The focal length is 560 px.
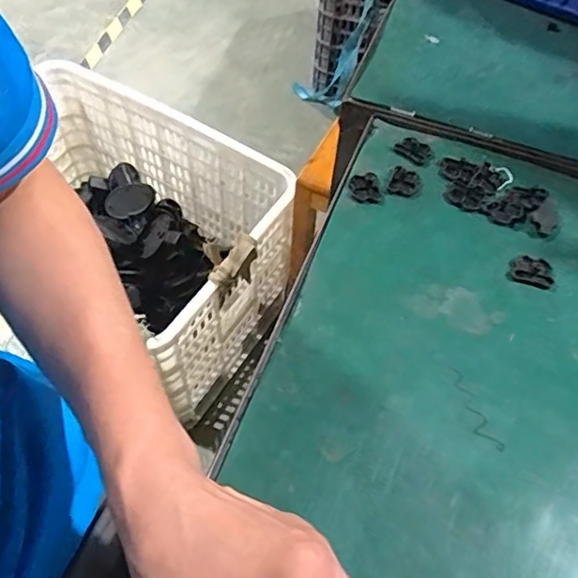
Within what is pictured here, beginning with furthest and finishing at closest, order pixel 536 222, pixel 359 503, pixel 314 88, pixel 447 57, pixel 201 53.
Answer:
pixel 201 53 > pixel 314 88 > pixel 447 57 > pixel 536 222 > pixel 359 503

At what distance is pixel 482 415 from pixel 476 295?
3.74 inches

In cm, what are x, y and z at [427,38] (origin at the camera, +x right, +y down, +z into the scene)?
(15.0, -27.2, 60.2)

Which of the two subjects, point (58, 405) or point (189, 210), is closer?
point (58, 405)

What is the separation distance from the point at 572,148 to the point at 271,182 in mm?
574

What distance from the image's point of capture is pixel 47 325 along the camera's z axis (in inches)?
11.56

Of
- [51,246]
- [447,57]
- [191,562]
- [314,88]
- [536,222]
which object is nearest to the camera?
[191,562]

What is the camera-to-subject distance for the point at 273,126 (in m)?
1.657

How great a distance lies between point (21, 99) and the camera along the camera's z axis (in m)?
0.270

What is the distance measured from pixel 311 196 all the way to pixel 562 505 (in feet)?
2.089

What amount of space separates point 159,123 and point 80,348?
0.882 metres

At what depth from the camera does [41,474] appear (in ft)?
1.210

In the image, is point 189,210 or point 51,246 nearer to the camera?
point 51,246

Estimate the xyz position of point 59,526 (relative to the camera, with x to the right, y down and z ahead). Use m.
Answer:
(-0.151, 0.156, 0.365)

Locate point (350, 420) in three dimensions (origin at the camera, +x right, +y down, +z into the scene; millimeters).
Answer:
(41, 87, 367)

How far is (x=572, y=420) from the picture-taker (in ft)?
1.228

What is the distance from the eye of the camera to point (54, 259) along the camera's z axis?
29.7 centimetres

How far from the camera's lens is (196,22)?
1865mm

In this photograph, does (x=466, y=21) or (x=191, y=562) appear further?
(x=466, y=21)

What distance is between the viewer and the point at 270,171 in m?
0.989

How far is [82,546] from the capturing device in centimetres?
36.4

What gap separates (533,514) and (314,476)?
13.5 cm

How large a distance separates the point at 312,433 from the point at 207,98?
1484 millimetres
